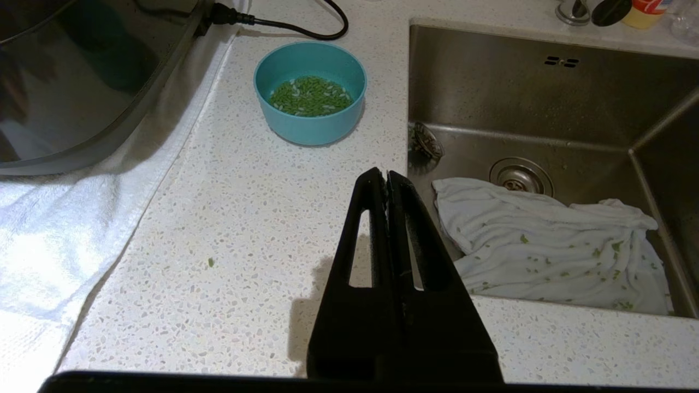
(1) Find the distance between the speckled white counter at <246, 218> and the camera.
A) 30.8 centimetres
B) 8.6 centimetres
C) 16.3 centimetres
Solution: A
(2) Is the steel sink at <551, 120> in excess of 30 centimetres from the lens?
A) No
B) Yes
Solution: B
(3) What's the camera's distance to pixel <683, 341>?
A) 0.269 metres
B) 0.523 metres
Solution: A
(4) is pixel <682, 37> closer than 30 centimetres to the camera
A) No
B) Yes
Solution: A
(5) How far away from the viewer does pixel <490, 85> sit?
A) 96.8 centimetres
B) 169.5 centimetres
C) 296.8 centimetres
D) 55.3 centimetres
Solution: D
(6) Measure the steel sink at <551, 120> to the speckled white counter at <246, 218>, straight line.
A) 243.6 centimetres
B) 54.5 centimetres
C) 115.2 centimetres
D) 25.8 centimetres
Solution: B
